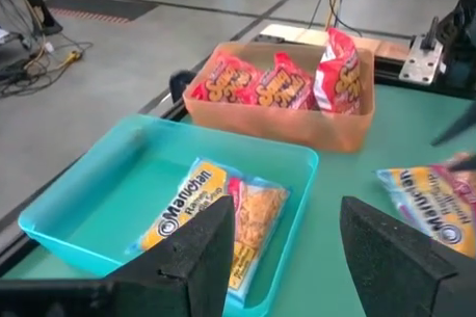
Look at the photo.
Which horizontal direction in the camera image points from the multicoloured pack @ (x=449, y=204) toward the packet @ (x=336, y=87): right or left?
left
To push the teal bin @ (x=89, y=216) off the farther of the photo's left and right edges, which side of it do I poke, left or right?
left
If the packet @ (x=336, y=87) and the multicoloured pack @ (x=449, y=204) swapped places, which one would move rightward in the picture, the multicoloured pack @ (x=449, y=204) or the packet @ (x=336, y=87)?
the packet
